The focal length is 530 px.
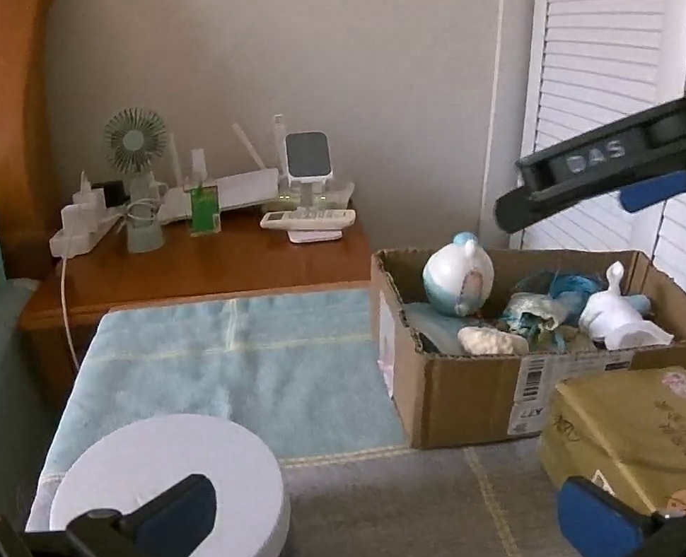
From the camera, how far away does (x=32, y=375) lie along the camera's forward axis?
0.592 m

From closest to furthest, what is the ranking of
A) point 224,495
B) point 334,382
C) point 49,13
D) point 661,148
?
point 661,148 → point 224,495 → point 334,382 → point 49,13

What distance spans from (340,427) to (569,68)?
27.42 inches

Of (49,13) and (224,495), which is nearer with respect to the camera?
(224,495)

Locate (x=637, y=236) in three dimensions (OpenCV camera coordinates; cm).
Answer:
(34.3, -5.9, 55.4)

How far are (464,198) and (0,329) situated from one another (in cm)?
81.3

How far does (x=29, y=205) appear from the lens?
68.8cm

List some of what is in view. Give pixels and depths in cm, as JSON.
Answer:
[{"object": "round blue-and-white toy", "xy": [457, 284], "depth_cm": 32.6}, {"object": "cardboard box", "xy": [464, 397], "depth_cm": 26.5}, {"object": "yellow packet", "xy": [670, 447], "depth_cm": 19.4}, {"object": "white tub", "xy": [148, 454], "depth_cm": 19.4}]

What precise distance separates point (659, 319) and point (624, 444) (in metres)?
0.190

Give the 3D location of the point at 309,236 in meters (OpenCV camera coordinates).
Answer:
(-0.046, -0.057, 0.714)

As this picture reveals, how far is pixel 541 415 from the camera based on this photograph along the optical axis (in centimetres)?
27.6

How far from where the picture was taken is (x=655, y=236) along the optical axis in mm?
519

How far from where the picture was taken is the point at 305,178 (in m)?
0.718

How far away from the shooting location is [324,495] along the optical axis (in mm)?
256

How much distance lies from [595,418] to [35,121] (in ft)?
2.678

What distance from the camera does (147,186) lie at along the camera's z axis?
707 millimetres

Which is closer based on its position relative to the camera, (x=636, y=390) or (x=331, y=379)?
(x=636, y=390)

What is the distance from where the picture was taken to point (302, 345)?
386 millimetres
